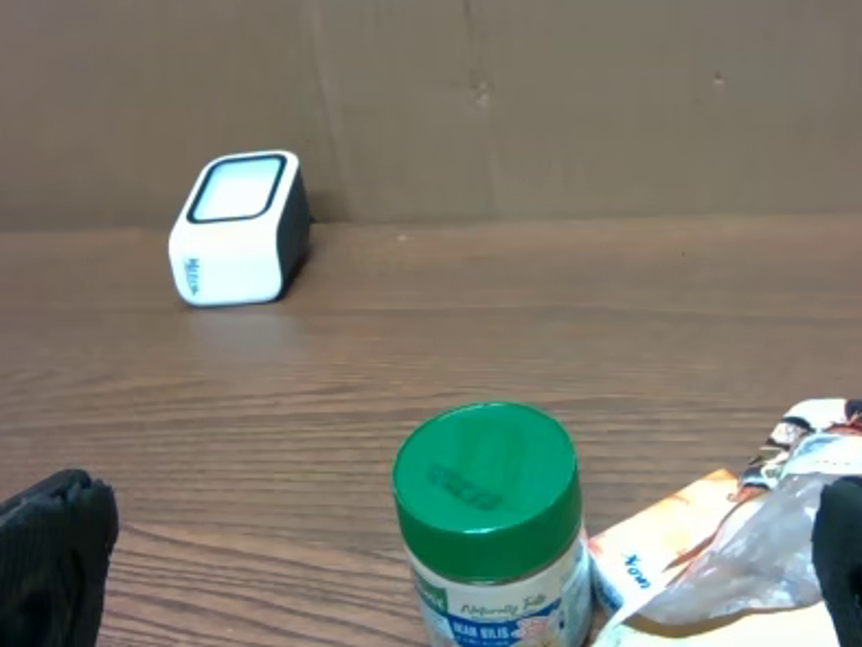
In the left-right direction, the green lid is displaced from the claw by 0.2 cm right.
Judging by the wrist camera, the tool tip reaches alignment with the green lid by moving down.
The approach-axis offset between the TCP and the green lid is 10.3 cm.
